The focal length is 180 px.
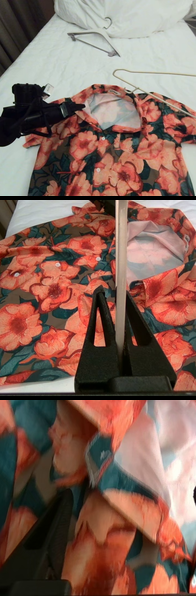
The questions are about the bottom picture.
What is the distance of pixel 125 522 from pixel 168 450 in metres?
0.119

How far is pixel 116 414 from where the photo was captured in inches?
4.96

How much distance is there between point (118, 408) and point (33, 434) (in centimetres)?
5.9

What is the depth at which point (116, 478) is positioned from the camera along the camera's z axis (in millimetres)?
135

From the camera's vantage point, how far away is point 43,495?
0.400ft

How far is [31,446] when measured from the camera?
11.7 centimetres

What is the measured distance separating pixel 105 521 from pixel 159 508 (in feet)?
0.162

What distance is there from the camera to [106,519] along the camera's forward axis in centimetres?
13.0

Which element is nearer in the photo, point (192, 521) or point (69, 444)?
point (69, 444)

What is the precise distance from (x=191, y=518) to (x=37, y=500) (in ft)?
0.577

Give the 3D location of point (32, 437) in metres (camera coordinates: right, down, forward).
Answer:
(-0.040, -0.037, 0.117)

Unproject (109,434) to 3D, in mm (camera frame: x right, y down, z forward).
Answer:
(8, -42, 120)

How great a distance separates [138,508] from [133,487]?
0.017 m

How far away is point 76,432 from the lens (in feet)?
0.428

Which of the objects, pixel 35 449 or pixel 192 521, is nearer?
pixel 35 449

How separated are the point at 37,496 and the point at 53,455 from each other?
0.029m

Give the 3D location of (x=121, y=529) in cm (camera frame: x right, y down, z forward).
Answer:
(1.7, 2.3, 13.0)

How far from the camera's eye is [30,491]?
0.388ft

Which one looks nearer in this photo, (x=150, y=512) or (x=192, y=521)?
(x=150, y=512)

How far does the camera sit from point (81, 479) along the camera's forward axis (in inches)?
5.42

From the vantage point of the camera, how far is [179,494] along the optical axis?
0.211 m
